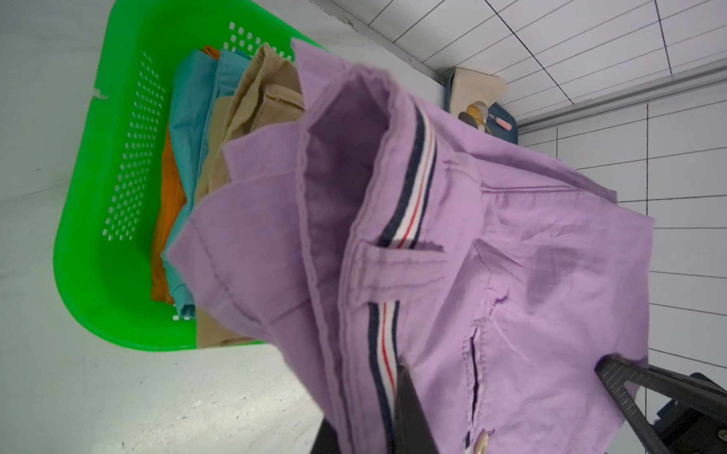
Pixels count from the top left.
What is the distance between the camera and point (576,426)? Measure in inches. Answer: 7.5 inches
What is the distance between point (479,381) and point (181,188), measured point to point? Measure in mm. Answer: 278 millimeters
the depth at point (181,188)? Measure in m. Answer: 0.247 meters
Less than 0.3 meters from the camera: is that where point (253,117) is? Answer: yep
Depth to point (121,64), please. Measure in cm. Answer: 18.2 centimeters
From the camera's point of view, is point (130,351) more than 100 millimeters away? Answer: yep
